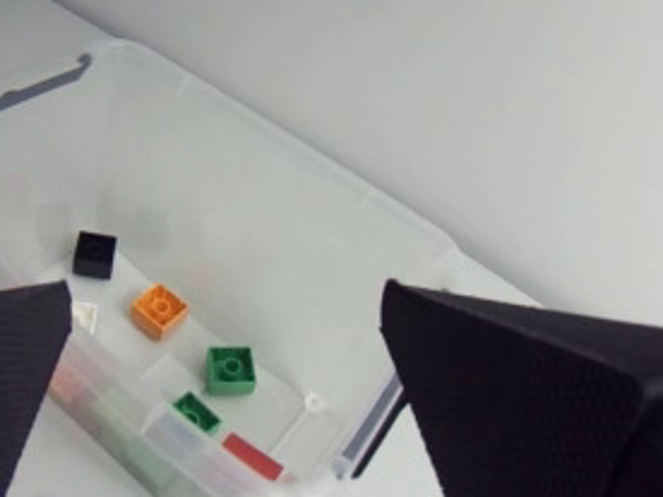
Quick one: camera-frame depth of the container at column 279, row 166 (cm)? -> The camera sees the container at column 279, row 166 at a depth of 33.0cm.
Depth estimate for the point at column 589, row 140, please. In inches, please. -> The camera is separated from the point at column 589, row 140 by 19.3in.
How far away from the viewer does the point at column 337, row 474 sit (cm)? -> Measured from the camera, the point at column 337, row 474 is 19.5cm away.
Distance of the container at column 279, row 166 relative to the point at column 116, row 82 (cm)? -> A string stretched from the point at column 116, row 82 to the container at column 279, row 166 would measure 13.8cm.
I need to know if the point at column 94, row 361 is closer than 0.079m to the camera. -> No
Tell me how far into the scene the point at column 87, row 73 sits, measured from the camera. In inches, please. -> The camera sees the point at column 87, row 73 at a depth of 13.0in.
